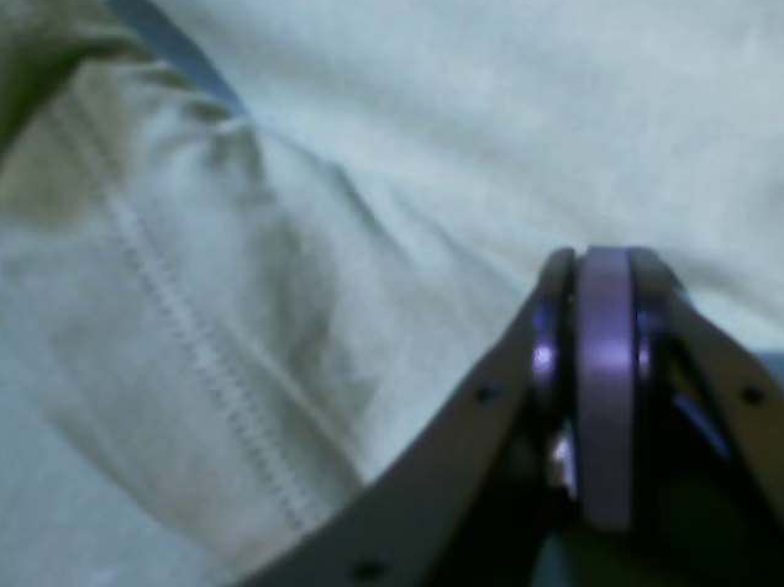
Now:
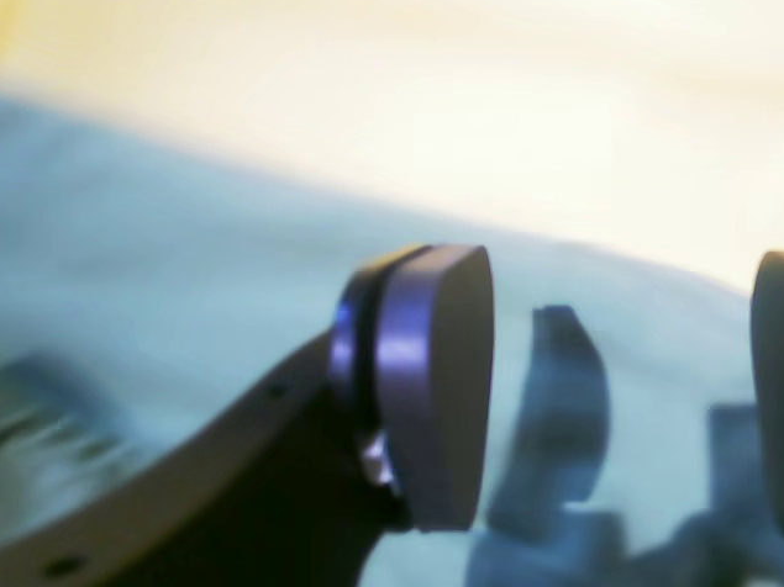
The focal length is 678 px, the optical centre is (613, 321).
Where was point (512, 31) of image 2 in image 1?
out of view
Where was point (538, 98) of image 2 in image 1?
out of view
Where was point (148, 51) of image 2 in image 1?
out of view
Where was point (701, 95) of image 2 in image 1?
out of view
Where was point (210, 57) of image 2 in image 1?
out of view
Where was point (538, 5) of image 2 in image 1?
out of view
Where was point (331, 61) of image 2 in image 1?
out of view
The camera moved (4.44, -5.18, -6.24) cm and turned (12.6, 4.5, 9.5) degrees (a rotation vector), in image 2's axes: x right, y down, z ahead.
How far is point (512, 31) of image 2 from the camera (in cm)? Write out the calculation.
Match in image 1: out of view, so can't triangulate
Depth ≈ 18.3 cm
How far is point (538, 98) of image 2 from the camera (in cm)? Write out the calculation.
Match in image 1: out of view, so can't triangulate
Depth ≈ 18.1 cm
